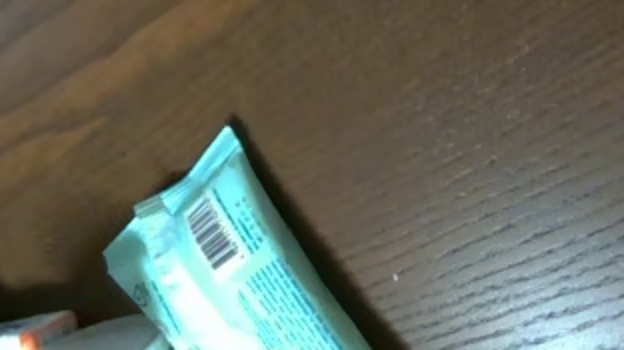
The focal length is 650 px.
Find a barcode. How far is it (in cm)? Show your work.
Location: (219, 247)
Endpoints: (194, 207), (226, 260)
Size in the image = √((226 - 194)² + (260 - 207)²) = 62 px
Real size ≈ 2.3 cm
Depth = focal length × real size / size in the image = 650 × 2.3 / 62 = 24.1 cm
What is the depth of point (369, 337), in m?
0.236
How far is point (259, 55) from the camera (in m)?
0.224
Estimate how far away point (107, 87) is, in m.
0.259
